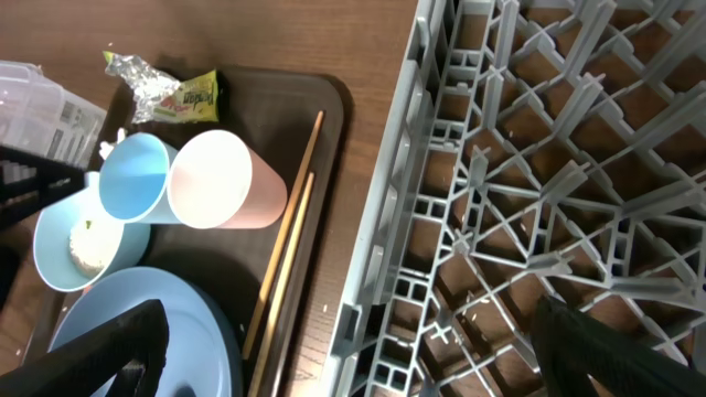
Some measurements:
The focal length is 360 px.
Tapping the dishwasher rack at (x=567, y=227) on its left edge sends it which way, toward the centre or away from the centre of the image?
away from the centre

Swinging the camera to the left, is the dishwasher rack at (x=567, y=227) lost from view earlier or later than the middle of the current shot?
earlier

